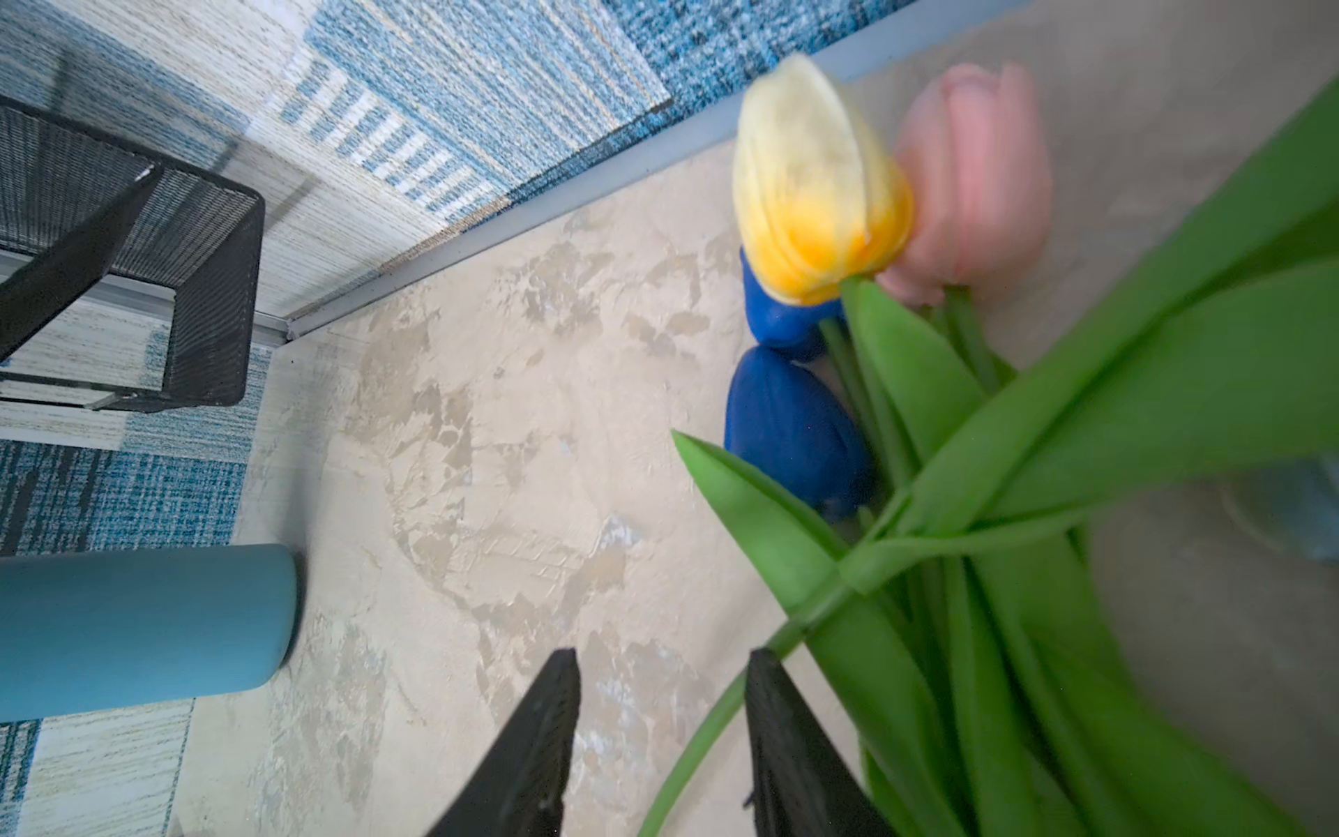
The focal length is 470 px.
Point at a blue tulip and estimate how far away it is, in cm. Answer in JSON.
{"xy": [792, 431], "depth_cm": 10.9}
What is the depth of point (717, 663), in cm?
14.4
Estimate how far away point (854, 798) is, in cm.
6.1
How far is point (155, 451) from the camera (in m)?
0.534
